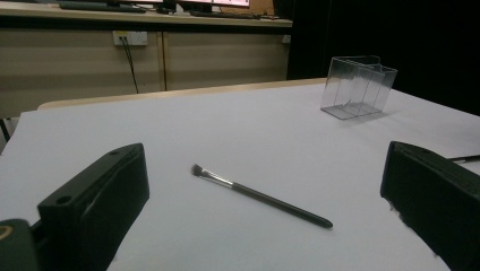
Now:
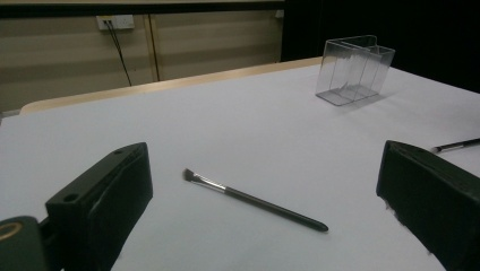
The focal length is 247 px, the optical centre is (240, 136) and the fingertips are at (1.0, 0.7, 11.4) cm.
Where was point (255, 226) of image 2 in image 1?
[261, 219]
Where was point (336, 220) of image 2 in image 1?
[341, 219]
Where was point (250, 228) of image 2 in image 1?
[256, 221]
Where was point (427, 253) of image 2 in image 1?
[433, 255]
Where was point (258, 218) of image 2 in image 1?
[264, 212]
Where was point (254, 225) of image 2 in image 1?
[260, 218]
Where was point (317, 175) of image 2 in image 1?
[322, 178]
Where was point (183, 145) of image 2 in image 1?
[191, 144]
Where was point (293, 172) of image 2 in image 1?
[299, 174]
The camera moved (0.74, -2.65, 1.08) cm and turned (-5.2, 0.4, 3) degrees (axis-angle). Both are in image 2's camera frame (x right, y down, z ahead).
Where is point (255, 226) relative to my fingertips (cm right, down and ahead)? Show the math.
In image 1: (261, 219)
Lens distortion: small
With the camera's turn undone = (261, 219) rotated by (5.2, -0.4, -3) degrees = (262, 194)
Parallax in y = 194 - 226 = -32 px
Pixels from centre = 194 - 136 = 58 px
Depth = (focal length * move down - pixels from centre * move ahead) / parallax = (247 * (-2.65) - 58 * 1.08) / (-32) = (-654.55 - 62.64) / (-32) = -717.19 / (-32) = 22.4 cm
Right of the camera ~ 1.3 cm
Down from the camera ~ 8.3 cm
Offset = (right, down, depth) - fingertips = (1.3, 8.3, 22.4) - (1.0, 0.7, 11.4) = (0.3, 7.6, 11.0) cm
Is that point where the fingertips would close? no
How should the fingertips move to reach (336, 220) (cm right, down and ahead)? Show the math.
In image 1: (341, 219)
Lens distortion: small
With the camera's turn undone = (341, 219) rotated by (5.2, -0.4, -3) degrees = (340, 189)
Parallax in y = 189 - 220 = -31 px
Pixels from centre = 189 - 136 = 53 px
Depth = (focal length * move down - pixels from centre * move ahead) / parallax = (247 * (-2.65) - 53 * 1.08) / (-31) = (-654.55 - 57.24) / (-31) = -711.79 / (-31) = 23.0 cm
Right of the camera ~ 9.0 cm
Down from the camera ~ 8.0 cm
Offset = (right, down, depth) - fingertips = (9.0, 8.0, 23.0) - (1.0, 0.7, 11.4) = (8.0, 7.3, 11.6) cm
Is that point where the fingertips would close? no
